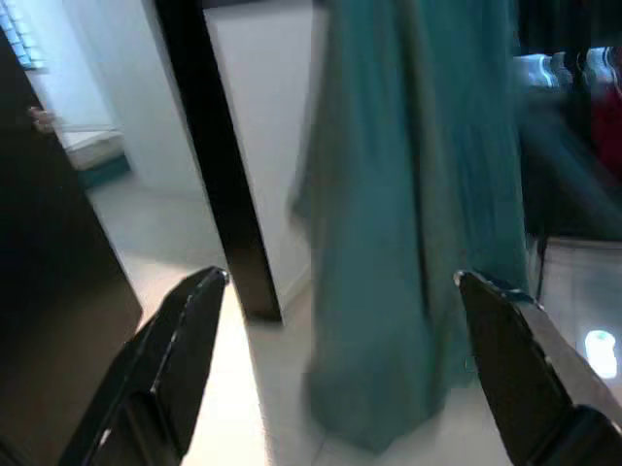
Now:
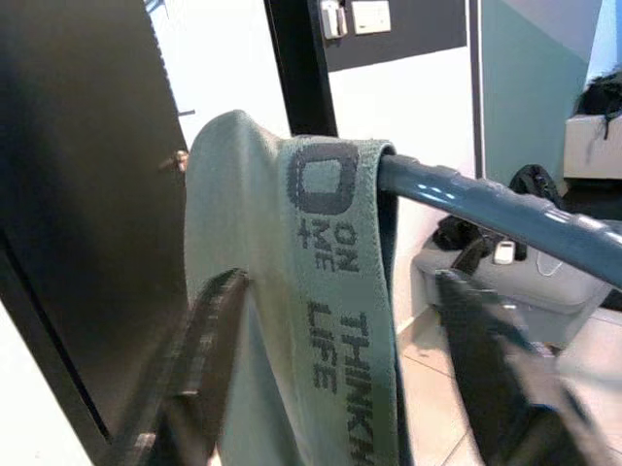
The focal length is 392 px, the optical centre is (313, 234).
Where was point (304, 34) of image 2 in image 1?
out of view
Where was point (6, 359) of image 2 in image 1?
out of view
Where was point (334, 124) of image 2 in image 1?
[219, 70]
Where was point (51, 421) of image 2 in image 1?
out of view
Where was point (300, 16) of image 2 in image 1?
out of view
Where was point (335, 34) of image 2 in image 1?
out of view
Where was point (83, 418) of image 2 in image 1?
out of view
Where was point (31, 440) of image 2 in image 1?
out of view
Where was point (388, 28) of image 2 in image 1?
out of view
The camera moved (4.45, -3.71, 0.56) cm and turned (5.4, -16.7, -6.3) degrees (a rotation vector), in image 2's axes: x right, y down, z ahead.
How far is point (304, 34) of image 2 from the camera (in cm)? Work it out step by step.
In image 1: out of view, so can't triangulate
Depth by eye ≈ 100.7 cm
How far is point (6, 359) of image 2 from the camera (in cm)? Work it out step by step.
In image 1: out of view, so can't triangulate
Depth by eye ≈ 68.9 cm
